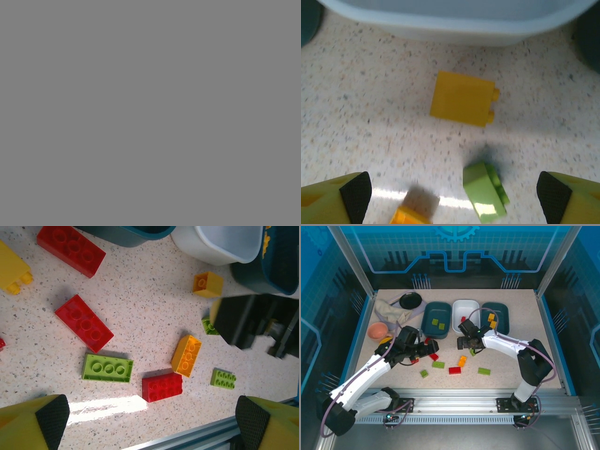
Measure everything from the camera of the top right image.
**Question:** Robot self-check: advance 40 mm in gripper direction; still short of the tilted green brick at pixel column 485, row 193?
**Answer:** nope

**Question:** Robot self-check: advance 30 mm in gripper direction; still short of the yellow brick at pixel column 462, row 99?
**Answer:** yep

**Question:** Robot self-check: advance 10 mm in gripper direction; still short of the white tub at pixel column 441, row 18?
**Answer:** yep

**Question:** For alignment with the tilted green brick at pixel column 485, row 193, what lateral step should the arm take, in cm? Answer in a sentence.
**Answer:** Taken left-right from the claw, the tilted green brick at pixel column 485, row 193 is located 2.2 cm to the right.

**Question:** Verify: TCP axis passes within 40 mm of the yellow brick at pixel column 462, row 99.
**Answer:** yep

